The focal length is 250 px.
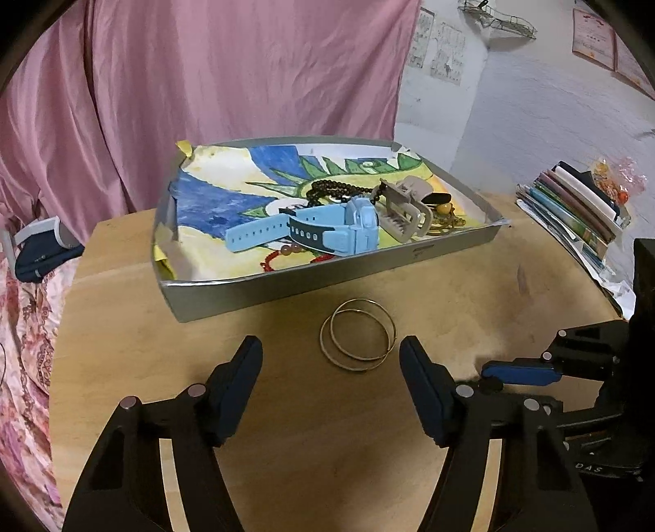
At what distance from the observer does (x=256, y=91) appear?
54.7 cm

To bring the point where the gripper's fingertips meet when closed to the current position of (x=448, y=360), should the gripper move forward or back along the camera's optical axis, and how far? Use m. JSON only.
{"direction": "forward", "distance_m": 0.019}

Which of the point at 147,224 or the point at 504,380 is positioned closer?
the point at 504,380

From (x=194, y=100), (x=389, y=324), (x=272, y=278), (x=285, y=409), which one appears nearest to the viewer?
(x=285, y=409)

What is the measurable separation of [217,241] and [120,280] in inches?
3.56

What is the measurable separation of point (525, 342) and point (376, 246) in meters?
0.164

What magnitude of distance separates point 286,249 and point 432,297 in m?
0.121

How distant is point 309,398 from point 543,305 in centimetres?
27.0

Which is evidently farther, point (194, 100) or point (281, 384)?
point (194, 100)

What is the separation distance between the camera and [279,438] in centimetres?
10.5

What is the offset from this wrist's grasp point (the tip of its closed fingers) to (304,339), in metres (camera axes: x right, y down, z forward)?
(-0.015, 0.003, 0.017)

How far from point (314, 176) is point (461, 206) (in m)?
0.205

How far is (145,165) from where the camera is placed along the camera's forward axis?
516mm

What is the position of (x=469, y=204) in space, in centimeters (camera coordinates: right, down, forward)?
(19.2, -9.7, 29.6)

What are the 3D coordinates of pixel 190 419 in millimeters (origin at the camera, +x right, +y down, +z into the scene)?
(-42, 43, 58)

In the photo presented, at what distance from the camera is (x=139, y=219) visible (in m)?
0.202

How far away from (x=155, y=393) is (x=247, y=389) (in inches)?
2.75

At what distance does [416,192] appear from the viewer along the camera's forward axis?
212 mm

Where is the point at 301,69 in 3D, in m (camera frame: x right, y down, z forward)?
(-0.077, -0.577, 0.523)

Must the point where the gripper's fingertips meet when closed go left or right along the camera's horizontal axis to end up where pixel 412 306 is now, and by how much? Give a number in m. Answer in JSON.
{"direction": "right", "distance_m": 0.063}

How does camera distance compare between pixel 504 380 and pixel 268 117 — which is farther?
pixel 268 117

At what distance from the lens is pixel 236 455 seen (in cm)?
9.4

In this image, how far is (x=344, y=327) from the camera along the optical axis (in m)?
0.158

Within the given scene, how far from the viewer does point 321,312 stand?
163 millimetres

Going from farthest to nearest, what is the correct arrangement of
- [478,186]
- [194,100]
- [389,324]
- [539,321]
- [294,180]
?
[478,186] > [194,100] > [294,180] > [539,321] > [389,324]

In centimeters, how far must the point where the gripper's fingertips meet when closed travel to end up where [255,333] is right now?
4.6

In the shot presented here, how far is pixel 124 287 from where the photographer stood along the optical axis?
14.6 centimetres
